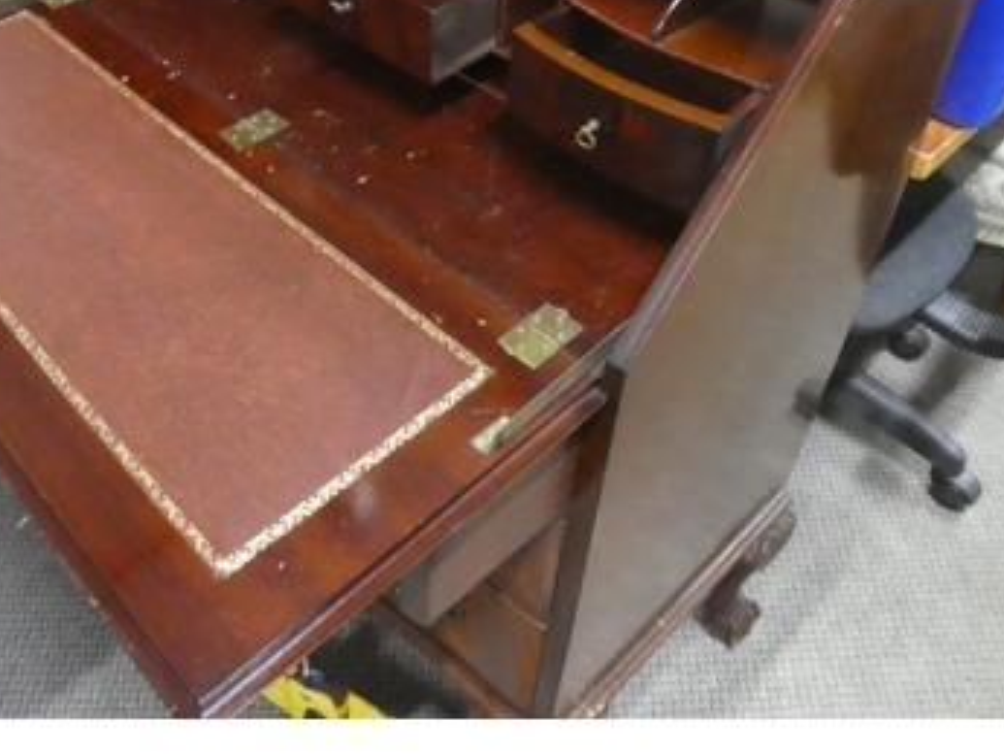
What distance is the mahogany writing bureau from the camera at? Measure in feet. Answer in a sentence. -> That's 4.2 ft.
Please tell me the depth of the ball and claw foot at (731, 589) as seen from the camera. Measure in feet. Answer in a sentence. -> I'd say 5.6 ft.
